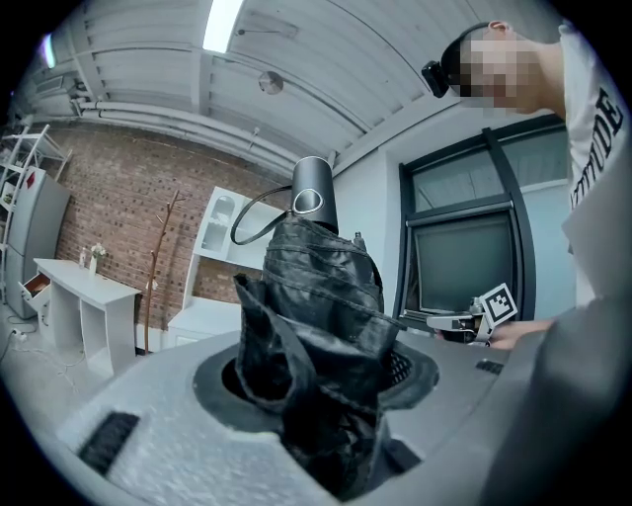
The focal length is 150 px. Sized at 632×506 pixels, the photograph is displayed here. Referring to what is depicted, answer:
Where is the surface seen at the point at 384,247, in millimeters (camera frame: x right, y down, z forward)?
(542, -44, 1103)

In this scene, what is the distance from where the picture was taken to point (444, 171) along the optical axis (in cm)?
114.3

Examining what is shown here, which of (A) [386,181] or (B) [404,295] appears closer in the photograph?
(B) [404,295]

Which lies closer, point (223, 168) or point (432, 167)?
point (432, 167)

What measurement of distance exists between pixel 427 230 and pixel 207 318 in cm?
209.0

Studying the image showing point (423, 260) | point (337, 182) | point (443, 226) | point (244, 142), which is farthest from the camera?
point (337, 182)

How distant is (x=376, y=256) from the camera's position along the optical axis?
3.737ft

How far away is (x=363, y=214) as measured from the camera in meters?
1.381

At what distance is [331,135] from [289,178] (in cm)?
81.5

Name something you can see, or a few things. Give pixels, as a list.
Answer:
- folded black umbrella [319, 325]

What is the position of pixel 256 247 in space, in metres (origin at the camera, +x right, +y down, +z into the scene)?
(-0.674, -0.064, 1.639)

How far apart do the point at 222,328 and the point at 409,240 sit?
5.589ft

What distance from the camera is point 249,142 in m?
1.413

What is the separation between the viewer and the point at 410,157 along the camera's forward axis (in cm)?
130.4

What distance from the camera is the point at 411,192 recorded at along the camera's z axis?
142.9 centimetres

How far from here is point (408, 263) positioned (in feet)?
3.790

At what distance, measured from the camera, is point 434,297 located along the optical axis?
1.103 m

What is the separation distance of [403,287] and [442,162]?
4.601 ft
